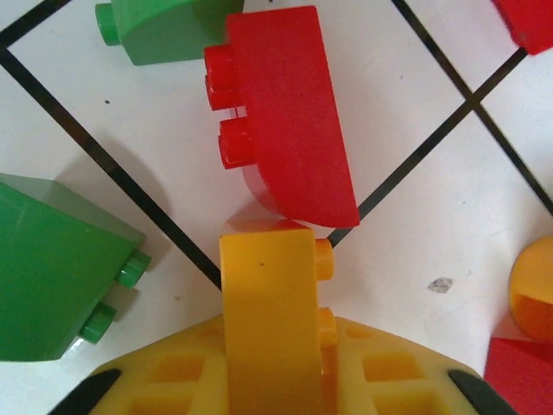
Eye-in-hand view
<question>What distance is there between the spot at x=469, y=290 and the spot at x=42, y=323?
[A] 12.3 centimeters
[B] 5.6 centimeters
[C] 8.3 centimeters</question>
<answer>A</answer>
<question>closest to cam between the spot at x=42, y=323 and the spot at x=527, y=234?
[A] the spot at x=527, y=234
[B] the spot at x=42, y=323</question>
<answer>B</answer>
<question>Find the depth of the spot at x=465, y=101.
[A] 11.3 centimeters
[B] 5.4 centimeters</question>
<answer>A</answer>
<question>What's the spatial distance between the spot at x=454, y=22 and the spot at x=527, y=234?
[A] 7.7 centimeters
[B] 3.7 centimeters
[C] 1.8 centimeters</question>
<answer>A</answer>
<question>Find the depth of the spot at x=414, y=382.
[A] 3.4 centimeters
[B] 6.0 centimeters</question>
<answer>B</answer>
